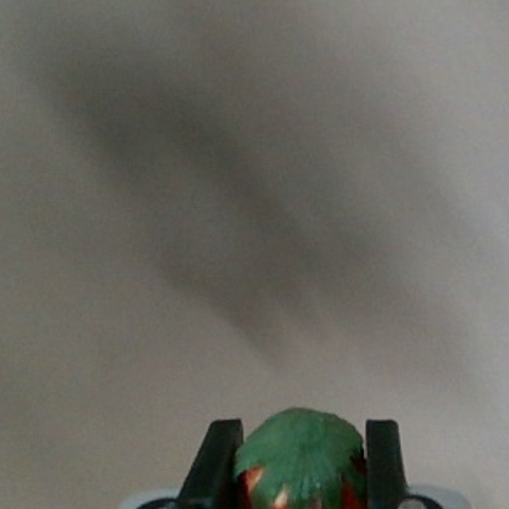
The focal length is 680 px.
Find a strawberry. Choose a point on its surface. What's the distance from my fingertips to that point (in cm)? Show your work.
Where the fingertips would meet: at (304, 459), depth ≈ 16.4 cm
Strawberry: at (299, 464), depth ≈ 13.5 cm
Forward = object depth - fingertip depth = 13.5 - 16.4 = -2.9 cm
Right of the fingertips ≈ 0.1 cm
Down from the fingertips ≈ -0.9 cm
Distance = √(forward² + right² + down²) = √((-2.9)² + 0.1² + (-0.9)²) = 3.0 cm
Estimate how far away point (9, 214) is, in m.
0.26
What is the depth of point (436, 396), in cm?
22.8
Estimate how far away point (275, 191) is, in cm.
23.7
